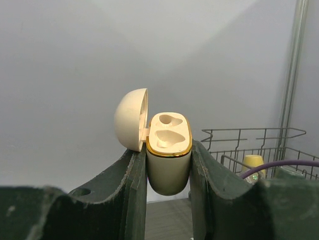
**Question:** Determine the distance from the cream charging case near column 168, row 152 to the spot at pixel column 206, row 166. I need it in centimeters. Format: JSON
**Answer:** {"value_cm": 2.2}

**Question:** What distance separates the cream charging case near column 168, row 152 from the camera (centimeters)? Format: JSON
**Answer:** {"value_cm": 11.5}

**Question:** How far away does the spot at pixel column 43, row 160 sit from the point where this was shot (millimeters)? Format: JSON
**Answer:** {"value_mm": 674}

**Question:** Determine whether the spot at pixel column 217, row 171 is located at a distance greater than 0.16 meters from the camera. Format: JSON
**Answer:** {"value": false}

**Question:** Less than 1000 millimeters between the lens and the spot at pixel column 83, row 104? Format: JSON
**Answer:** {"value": true}

